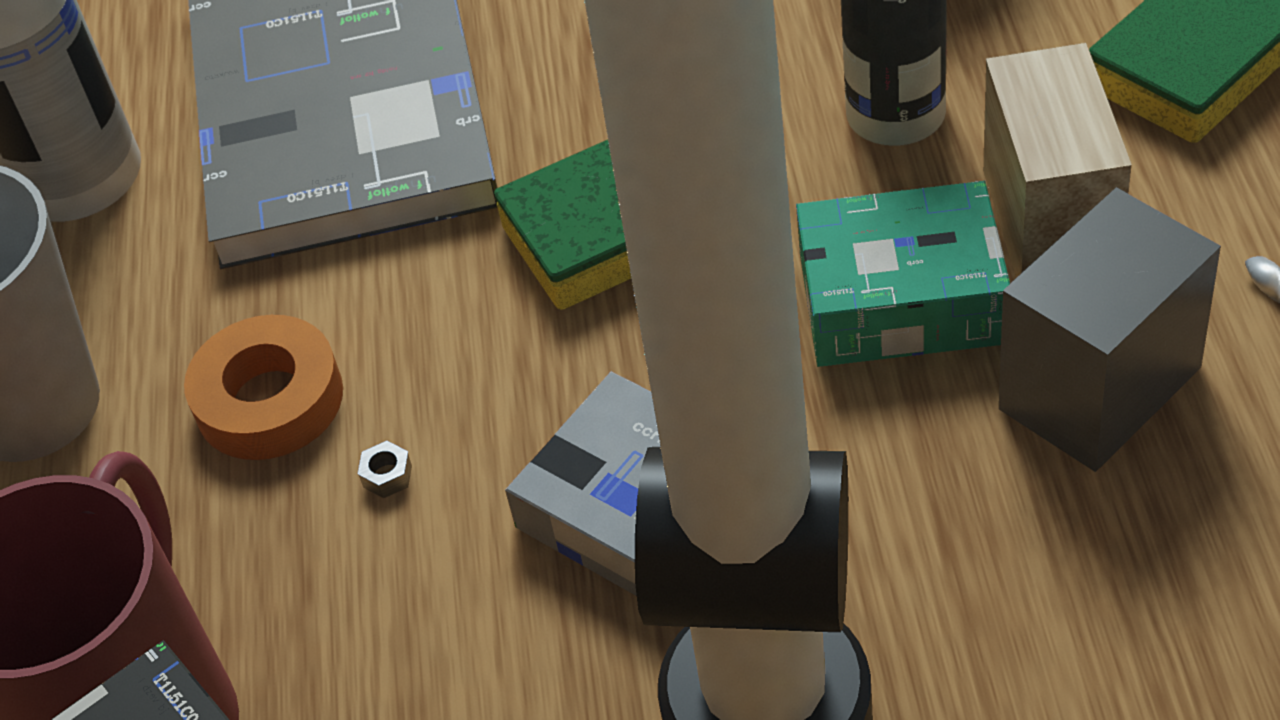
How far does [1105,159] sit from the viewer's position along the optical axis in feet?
2.71

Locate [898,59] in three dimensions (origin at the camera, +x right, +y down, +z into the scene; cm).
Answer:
(11.4, -13.3, 89.9)

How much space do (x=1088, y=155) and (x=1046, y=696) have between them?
223mm

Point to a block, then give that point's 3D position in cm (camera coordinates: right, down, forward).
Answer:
(1106, 327), at (17.5, -1.2, 76.4)

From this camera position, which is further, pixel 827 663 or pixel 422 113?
pixel 422 113

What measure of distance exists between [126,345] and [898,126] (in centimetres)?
36.3

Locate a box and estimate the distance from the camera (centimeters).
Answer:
(902, 273), 84.4 centimeters

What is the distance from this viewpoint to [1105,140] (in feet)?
2.73

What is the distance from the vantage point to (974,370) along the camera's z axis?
85.2 centimetres

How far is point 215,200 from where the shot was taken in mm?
939

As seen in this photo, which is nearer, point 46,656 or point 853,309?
point 46,656

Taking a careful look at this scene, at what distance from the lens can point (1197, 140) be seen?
36.09 inches

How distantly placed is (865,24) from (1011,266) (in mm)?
123

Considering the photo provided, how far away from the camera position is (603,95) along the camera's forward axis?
1.637 feet

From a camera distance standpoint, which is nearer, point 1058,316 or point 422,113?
point 1058,316

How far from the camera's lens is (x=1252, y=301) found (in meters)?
0.86

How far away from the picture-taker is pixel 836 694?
0.72 meters

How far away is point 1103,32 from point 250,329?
1.393 ft

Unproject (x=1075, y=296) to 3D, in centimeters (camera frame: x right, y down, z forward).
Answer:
(16.6, -2.4, 77.5)
